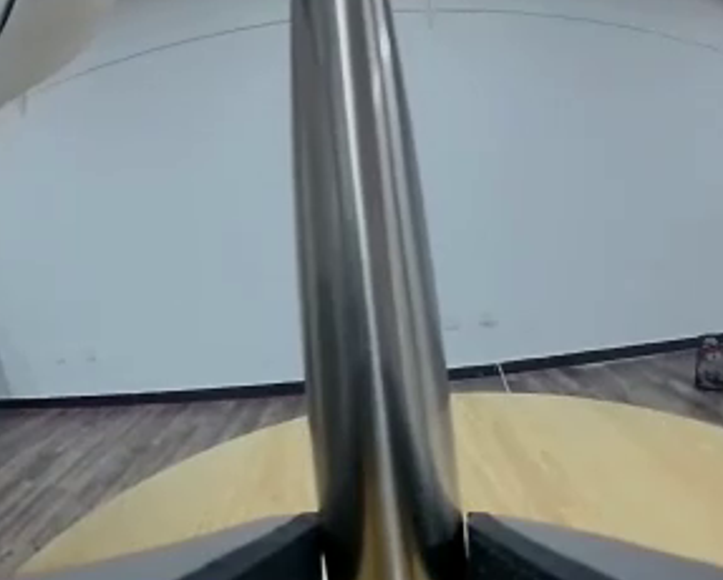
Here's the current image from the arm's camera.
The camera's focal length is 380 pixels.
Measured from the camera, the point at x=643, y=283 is 2.07 m away.
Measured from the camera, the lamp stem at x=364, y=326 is 0.08 m away.
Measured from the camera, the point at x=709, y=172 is 1.94 m away.
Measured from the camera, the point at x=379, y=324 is 0.08 m away.
